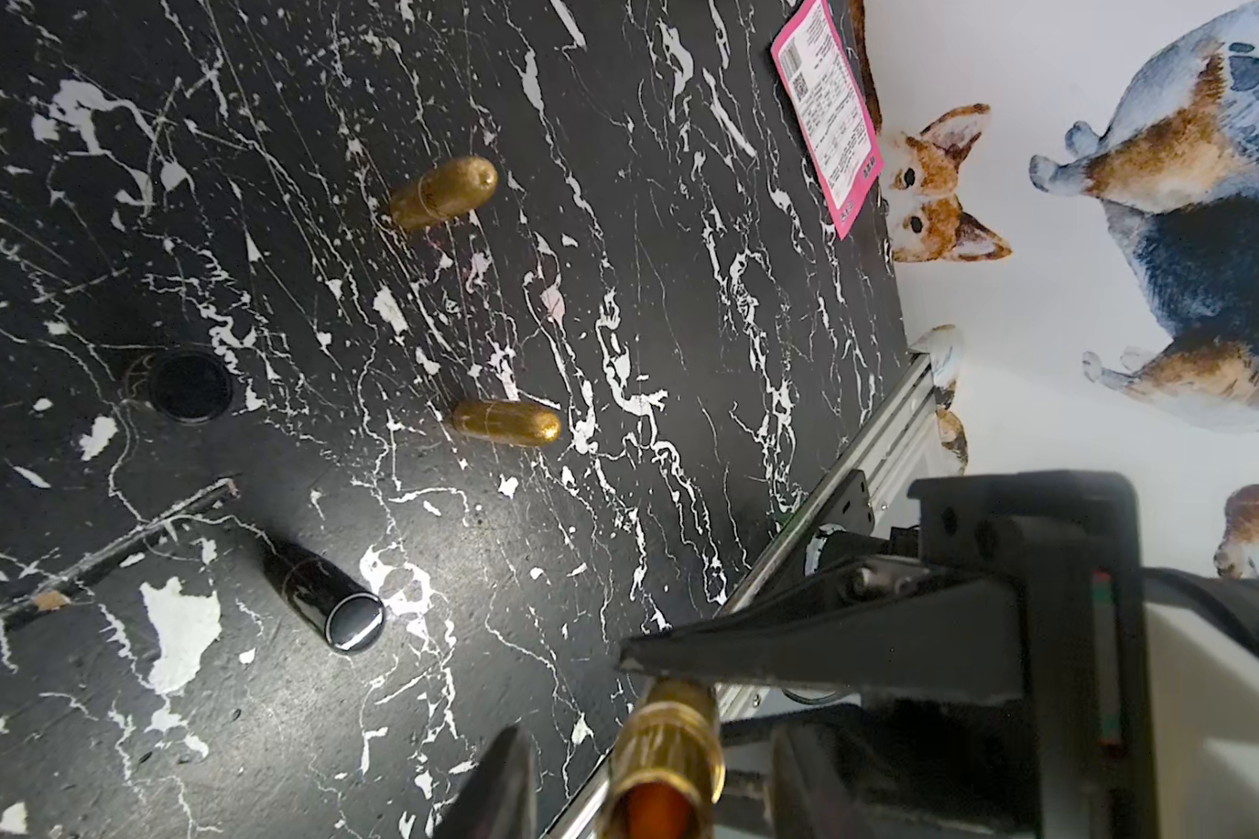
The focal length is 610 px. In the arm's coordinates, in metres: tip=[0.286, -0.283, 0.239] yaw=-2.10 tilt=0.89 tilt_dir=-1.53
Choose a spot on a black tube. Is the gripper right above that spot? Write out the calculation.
Black tube: at (324, 592)
Spot straight below the gripper: (662, 762)
Offset right in the picture ≈ 0.002 m
Offset up in the picture ≈ -0.010 m (measured in the arm's xy plane; from this camera angle, the point appears above the landing spot)
Picture right, in the arm's axes = (cos(yaw), sin(yaw)) = (cos(-2.10), sin(-2.10)) = (-0.505, -0.863)
Picture up, in the arm's axes = (-sin(yaw), cos(yaw)) = (0.863, -0.505)
Move = offset right * picture right + offset up * picture up = 0.002 * (-0.505, -0.863) + (-0.010) * (0.863, -0.505) = (-0.010, 0.003) m
New position = tip + move = (0.286, -0.283) + (-0.010, 0.003) = (0.276, -0.280) m
Distance to move = sqrt((-0.010)^2 + 0.003^2) = 0.010 m
Lined up (within 0.02 m)? 0.010 < 0.02, so yes
